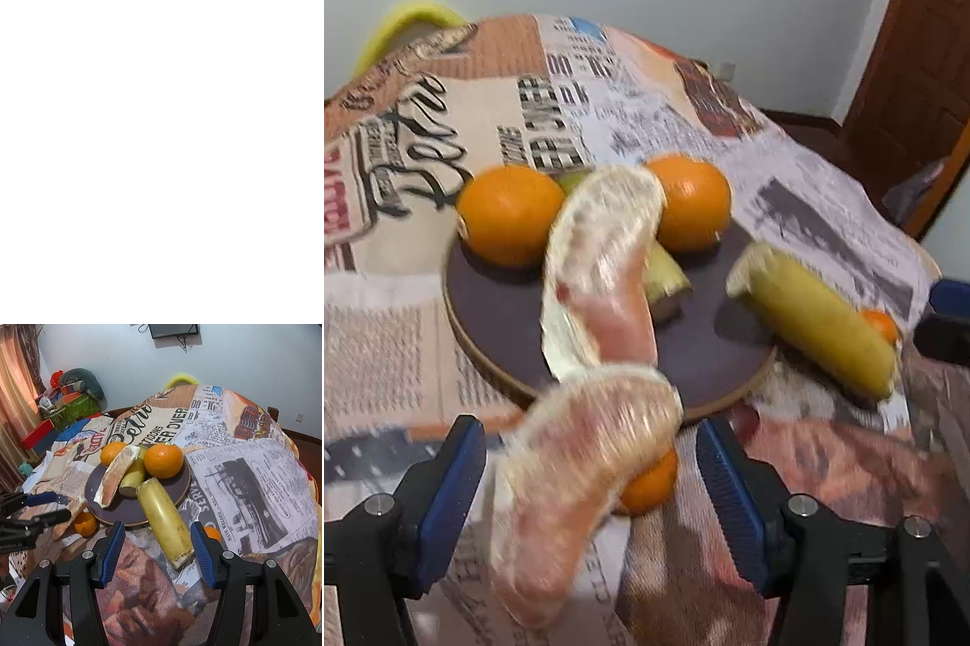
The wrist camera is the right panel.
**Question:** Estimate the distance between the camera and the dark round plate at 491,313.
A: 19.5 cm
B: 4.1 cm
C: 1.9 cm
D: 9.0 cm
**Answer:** A: 19.5 cm

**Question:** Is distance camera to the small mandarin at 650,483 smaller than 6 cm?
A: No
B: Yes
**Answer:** A: No

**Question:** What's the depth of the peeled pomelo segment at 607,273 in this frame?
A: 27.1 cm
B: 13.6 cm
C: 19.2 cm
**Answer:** C: 19.2 cm

